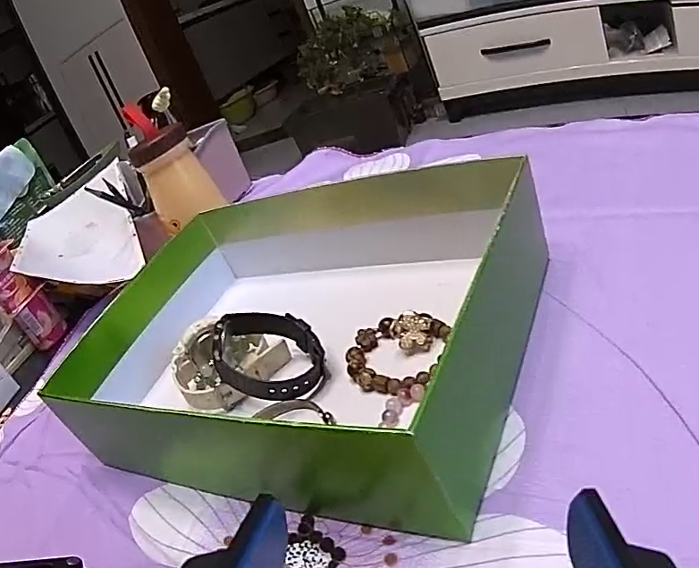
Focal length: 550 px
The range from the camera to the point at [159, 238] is 22.8 inches.
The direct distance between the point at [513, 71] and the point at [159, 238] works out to 59.8 inches.
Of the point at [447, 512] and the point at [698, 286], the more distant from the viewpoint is the point at [698, 286].
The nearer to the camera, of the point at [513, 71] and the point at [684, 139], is the point at [684, 139].
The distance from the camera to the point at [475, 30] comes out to 65.8 inches.
